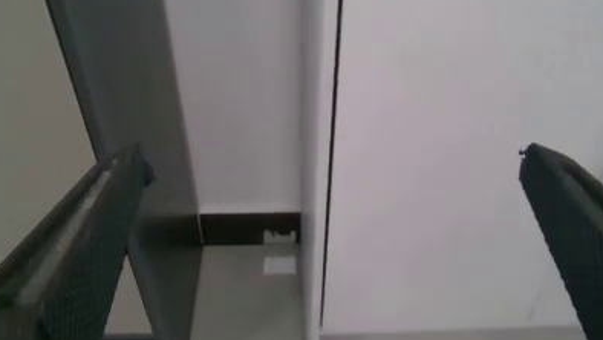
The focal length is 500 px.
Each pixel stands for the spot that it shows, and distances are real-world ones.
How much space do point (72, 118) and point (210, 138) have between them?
1.186 ft

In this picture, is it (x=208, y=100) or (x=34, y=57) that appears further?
(x=208, y=100)

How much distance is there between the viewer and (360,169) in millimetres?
448

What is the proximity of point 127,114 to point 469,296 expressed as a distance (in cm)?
42.3

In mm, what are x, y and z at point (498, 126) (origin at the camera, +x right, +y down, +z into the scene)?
(167, -37, 426)

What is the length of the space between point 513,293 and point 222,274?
44.8 centimetres

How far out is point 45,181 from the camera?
43.0 cm

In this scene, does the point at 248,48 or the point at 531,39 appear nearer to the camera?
the point at 531,39

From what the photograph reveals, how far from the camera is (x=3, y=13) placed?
1.104 feet

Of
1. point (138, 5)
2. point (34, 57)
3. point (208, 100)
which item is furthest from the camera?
point (208, 100)

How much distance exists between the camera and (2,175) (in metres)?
0.422

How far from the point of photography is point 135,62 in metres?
0.502

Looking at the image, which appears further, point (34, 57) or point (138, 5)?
point (138, 5)

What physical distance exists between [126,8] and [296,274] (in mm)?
492

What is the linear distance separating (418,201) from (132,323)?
0.349 m

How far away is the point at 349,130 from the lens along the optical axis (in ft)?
1.386

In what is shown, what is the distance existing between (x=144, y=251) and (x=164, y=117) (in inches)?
7.23

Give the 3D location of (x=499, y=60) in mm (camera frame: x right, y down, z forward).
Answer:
(153, -84, 387)

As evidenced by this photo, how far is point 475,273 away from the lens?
1.799ft

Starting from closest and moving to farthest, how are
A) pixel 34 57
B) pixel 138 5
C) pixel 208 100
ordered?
pixel 34 57, pixel 138 5, pixel 208 100

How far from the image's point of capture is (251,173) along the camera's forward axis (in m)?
0.797

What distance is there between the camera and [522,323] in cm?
61.7

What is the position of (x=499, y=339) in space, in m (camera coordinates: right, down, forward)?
(0.278, 0.238, 0.695)
